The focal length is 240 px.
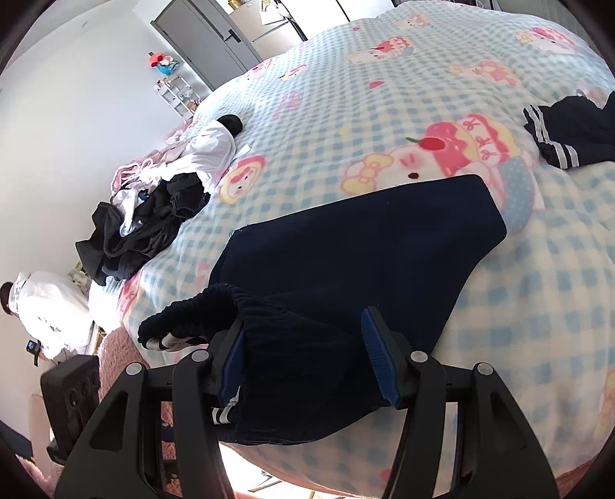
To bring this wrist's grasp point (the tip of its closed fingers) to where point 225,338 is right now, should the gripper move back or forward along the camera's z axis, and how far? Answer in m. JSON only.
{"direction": "back", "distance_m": 0.041}

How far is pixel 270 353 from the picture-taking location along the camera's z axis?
100 millimetres

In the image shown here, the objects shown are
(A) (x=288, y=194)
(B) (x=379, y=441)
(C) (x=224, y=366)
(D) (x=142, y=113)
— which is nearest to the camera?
(C) (x=224, y=366)

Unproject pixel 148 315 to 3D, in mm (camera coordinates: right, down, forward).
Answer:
(-246, 102, 297)

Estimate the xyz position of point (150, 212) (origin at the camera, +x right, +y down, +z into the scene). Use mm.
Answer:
(-346, -85, 438)

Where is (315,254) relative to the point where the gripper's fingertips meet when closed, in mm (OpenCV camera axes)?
(7, -33, 69)

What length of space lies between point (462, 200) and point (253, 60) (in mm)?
2926

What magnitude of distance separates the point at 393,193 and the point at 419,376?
0.156 meters

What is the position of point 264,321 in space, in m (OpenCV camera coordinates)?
(-0.020, 0.034, 0.108)

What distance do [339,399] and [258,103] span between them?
792 mm

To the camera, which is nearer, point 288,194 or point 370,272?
point 370,272

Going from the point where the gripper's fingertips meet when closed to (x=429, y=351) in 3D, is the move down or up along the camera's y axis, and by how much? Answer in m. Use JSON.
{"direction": "down", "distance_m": 0.026}

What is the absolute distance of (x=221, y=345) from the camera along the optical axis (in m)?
0.083

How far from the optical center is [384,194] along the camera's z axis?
192 millimetres

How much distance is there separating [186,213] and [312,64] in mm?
650

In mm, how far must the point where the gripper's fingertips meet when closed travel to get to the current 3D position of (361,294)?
45

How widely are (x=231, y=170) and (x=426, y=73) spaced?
1.454ft

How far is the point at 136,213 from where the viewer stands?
0.417 metres

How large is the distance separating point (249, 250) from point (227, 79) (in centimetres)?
308.9

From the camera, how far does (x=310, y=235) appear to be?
0.212 metres

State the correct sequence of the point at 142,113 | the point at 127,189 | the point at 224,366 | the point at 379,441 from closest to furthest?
1. the point at 224,366
2. the point at 379,441
3. the point at 127,189
4. the point at 142,113

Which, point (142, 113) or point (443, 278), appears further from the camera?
point (142, 113)

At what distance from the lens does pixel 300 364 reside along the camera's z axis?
0.103m

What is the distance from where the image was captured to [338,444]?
0.126 m

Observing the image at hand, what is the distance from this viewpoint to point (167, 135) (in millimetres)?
2029

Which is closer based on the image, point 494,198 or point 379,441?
point 379,441

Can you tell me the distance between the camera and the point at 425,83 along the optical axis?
30.1cm
